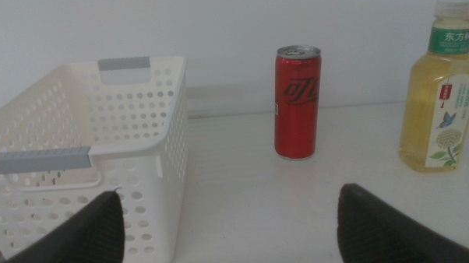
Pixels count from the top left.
Compute the distance along the gripper's forward axis from the finger tips to the yellow tea bottle at (439, 102). Give it in cm. Just the number.
Answer: 27.1
How far is the slim red cola can at (297, 103) from the end of the gripper fingers? Give it in cm. Just the number.
Answer: 33.5
Do I correct left or right to get aligned with the yellow tea bottle at (439, 102)?
Answer: right
